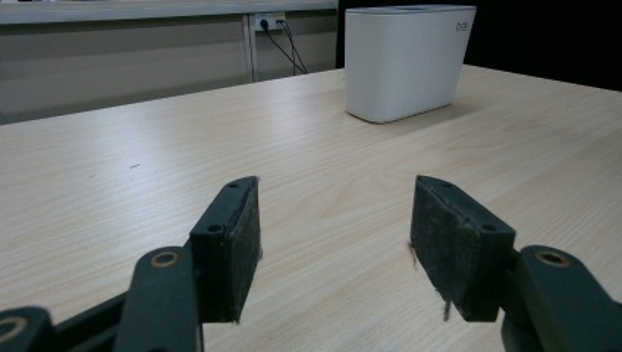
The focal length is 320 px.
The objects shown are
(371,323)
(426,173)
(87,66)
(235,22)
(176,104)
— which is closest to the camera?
(371,323)

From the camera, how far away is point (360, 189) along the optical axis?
238 mm

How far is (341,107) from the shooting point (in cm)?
40.3

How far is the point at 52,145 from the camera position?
0.310 metres

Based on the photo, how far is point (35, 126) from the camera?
0.357 m

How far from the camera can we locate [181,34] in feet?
4.485

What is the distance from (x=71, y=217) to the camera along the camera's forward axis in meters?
0.210

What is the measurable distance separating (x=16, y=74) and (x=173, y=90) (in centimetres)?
53.4

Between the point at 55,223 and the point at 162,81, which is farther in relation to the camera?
the point at 162,81

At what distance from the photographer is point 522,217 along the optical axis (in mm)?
208

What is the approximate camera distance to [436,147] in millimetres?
300

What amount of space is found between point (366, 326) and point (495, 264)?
3.40 inches

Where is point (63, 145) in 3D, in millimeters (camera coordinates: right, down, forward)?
(-243, -30, 310)

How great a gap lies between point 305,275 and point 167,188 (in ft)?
0.443

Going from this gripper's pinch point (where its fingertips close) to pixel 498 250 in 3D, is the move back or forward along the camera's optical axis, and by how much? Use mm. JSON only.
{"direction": "back", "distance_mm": 43}

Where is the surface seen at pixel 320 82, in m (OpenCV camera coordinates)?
(0.015, -0.149, 0.509)

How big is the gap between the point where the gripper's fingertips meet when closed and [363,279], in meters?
0.071

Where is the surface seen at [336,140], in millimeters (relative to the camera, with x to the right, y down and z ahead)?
(25, -36, 317)

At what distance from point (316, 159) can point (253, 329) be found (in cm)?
16.6

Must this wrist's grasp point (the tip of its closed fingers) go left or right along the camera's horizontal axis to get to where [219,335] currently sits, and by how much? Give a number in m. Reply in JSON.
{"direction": "left", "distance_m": 0.050}

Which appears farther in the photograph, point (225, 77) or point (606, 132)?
point (225, 77)

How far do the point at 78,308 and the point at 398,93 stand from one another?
31.3 cm

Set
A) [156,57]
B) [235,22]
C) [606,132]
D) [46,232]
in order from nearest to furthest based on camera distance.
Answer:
[46,232] → [606,132] → [156,57] → [235,22]

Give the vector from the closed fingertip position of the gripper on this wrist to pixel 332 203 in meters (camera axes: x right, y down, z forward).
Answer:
(0.005, 0.011, 0.110)

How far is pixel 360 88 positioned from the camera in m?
0.345

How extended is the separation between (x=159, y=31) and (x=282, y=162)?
134.3 cm

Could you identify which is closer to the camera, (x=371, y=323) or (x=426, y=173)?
(x=371, y=323)
